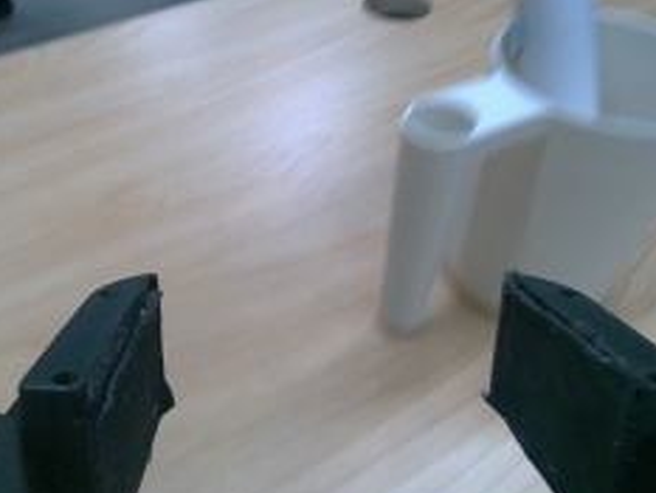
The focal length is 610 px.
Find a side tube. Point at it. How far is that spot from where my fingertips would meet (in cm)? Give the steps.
Where the fingertips would meet: at (317, 325), depth ≈ 11.4 cm
Side tube: at (429, 212), depth ≈ 18.7 cm
Ahead = object depth − fingertip depth = 18.7 − 11.4 = 7.3 cm
Right of the fingertips ≈ 4.1 cm
Down from the fingertips ≈ -3.0 cm
Straight-line distance = √(ahead² + right² + down²) = √(7.3² + 4.1² + (-3.0)²) = 8.9 cm
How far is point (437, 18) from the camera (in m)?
0.425
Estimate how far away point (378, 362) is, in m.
0.239
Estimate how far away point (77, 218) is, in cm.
29.6
